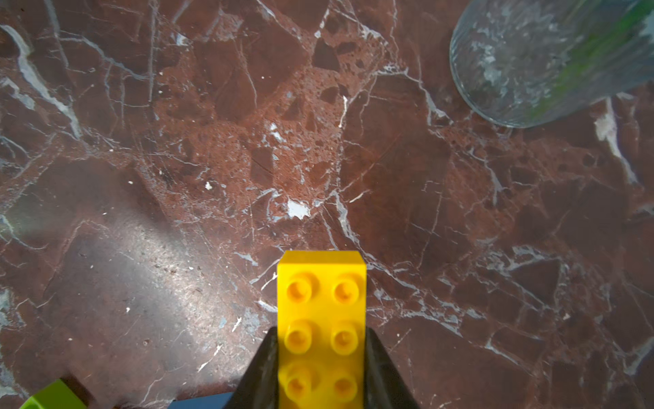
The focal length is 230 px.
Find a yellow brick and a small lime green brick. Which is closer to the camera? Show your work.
Yellow brick: at (321, 278), depth: about 8.2 cm
Small lime green brick: at (55, 396), depth: about 17.4 cm
Compare the depths: 8.2 < 17.4
Closer to the camera: yellow brick
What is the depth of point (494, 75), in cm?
17.8
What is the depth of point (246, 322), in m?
0.192
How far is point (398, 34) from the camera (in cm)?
21.1
